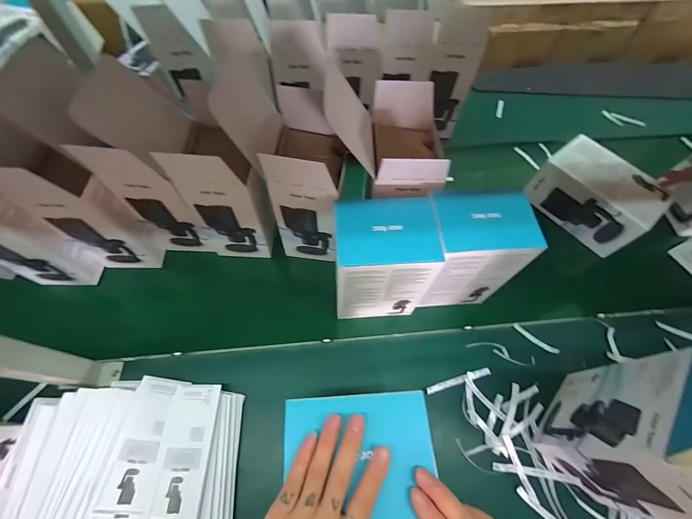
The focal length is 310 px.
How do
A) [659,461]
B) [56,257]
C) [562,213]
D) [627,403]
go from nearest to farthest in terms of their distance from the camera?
1. [659,461]
2. [627,403]
3. [56,257]
4. [562,213]

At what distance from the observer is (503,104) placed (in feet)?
3.043

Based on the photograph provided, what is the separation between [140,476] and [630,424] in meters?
0.669

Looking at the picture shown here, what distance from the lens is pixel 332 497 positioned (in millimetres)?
269

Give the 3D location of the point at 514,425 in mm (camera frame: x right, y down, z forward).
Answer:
(283, 278, 513)

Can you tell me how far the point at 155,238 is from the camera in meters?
0.619

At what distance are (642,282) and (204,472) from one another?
0.951 meters

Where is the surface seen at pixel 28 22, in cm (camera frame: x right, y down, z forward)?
(-71.0, -53.0, 68.3)

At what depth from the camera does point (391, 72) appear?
67.6cm

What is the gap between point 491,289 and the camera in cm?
56.9

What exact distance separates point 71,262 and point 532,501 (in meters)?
0.897

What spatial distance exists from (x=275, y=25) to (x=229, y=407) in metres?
0.691

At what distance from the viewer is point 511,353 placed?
0.577 metres

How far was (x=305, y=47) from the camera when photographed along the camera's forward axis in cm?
60.6

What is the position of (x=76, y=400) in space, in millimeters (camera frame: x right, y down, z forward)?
(-427, 223, 483)

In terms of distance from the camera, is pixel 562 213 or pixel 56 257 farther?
pixel 562 213

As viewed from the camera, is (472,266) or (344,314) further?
(344,314)

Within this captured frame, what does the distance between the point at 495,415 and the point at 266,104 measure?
766mm

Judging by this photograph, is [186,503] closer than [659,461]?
No

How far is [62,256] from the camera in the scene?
55.9cm

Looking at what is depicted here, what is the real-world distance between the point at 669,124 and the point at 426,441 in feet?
5.203

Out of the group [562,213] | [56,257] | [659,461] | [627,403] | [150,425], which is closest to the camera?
[659,461]

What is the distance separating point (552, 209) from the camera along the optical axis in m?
0.720
